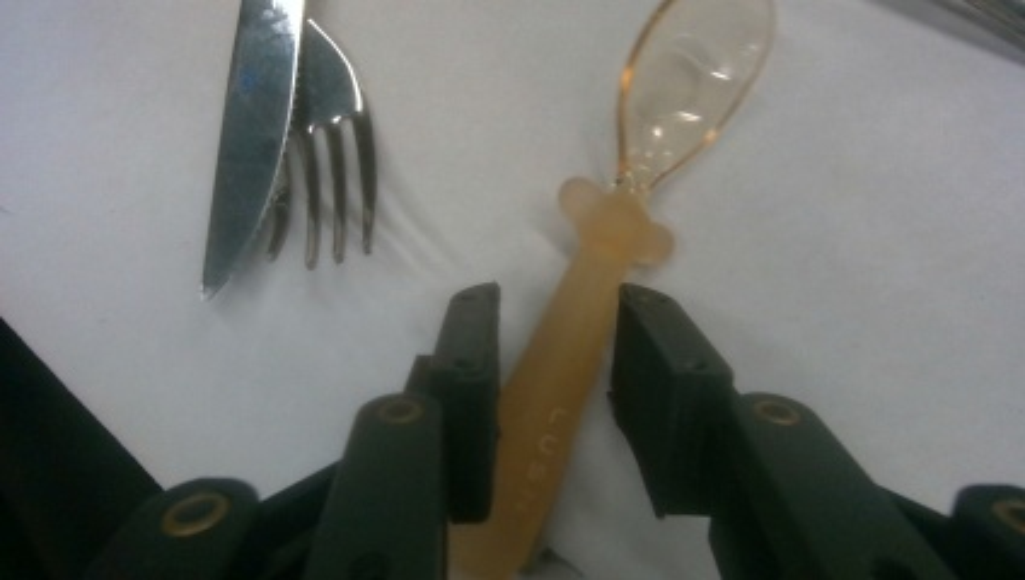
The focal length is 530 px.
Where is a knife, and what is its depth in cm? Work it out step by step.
Location: (264, 56)
Opposite edges: (221, 145), (281, 153)
Apparent size = √((281 − 221)² + (153 − 145)²) = 61 px
Real size ≈ 1.3 cm
Distance = focal length × real size / apparent size = 530 × 1.3 / 61 = 11.3 cm
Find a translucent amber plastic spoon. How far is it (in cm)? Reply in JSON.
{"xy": [699, 54], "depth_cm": 12.0}
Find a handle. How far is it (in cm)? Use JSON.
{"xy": [545, 392], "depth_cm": 8.4}
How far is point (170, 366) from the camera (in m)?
0.112
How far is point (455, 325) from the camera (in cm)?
8.0
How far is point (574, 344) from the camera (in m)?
0.086
